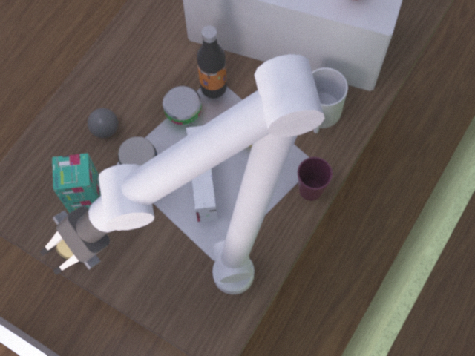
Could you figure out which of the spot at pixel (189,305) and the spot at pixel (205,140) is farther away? the spot at pixel (189,305)
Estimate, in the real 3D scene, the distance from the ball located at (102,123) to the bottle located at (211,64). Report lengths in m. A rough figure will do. 0.3 meters
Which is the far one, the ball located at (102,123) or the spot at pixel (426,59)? the spot at pixel (426,59)
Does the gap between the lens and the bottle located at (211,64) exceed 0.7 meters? yes
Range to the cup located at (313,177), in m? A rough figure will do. 1.6 meters
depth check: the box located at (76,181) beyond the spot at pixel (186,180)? yes
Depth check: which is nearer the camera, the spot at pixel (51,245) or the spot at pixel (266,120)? the spot at pixel (266,120)
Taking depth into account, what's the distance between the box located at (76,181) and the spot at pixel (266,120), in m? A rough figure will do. 0.7 meters
